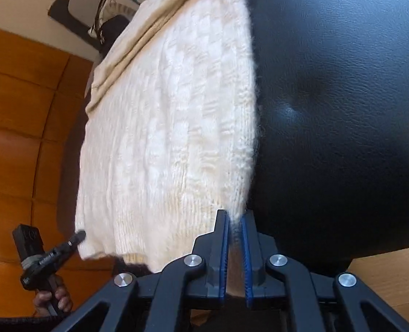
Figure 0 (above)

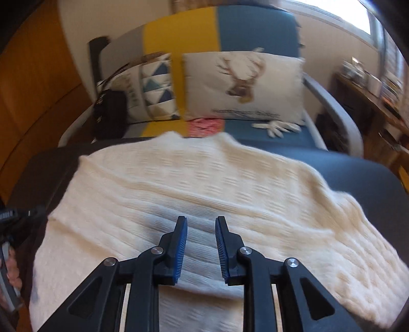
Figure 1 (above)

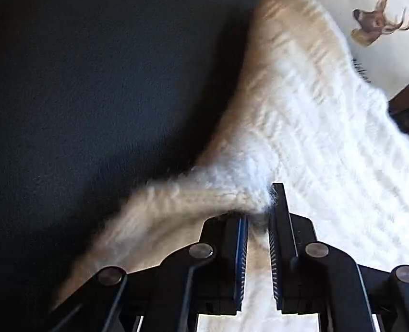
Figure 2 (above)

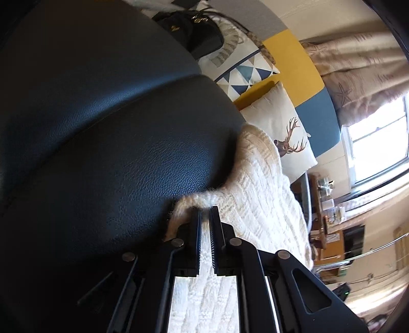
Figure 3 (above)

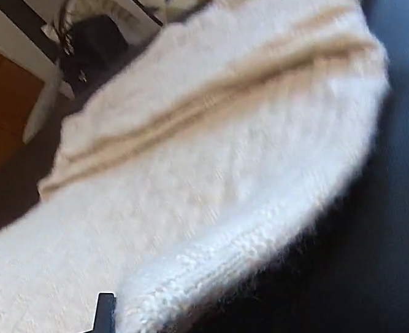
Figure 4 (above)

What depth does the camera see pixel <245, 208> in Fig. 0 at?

5.0 inches

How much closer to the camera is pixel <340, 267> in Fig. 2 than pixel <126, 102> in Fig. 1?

21.4 inches

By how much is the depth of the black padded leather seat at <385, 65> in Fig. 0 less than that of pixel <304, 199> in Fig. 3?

24.6 inches

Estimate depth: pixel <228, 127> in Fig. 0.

5.5 inches

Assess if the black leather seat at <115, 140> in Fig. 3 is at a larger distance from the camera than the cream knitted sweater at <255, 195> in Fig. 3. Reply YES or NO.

NO

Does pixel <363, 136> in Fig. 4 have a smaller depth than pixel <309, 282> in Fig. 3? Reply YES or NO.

NO

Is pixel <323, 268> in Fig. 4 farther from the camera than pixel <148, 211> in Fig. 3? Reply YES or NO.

YES

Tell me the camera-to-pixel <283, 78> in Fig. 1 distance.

18.2 inches

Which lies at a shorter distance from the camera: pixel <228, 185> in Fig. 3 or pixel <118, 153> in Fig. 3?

Pixel <118, 153> in Fig. 3

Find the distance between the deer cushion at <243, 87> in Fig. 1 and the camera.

20.0 inches

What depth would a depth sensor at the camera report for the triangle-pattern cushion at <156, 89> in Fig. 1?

22.5 inches

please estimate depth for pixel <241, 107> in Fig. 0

5.4 inches

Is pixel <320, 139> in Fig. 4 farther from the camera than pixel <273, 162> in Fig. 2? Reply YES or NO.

YES

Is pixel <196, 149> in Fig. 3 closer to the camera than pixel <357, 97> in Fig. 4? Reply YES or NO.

YES

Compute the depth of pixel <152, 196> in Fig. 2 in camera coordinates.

4.4 inches

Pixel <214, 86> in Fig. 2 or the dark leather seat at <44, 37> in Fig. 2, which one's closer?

The dark leather seat at <44, 37> in Fig. 2

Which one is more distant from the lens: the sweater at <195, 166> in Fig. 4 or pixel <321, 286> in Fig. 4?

The sweater at <195, 166> in Fig. 4

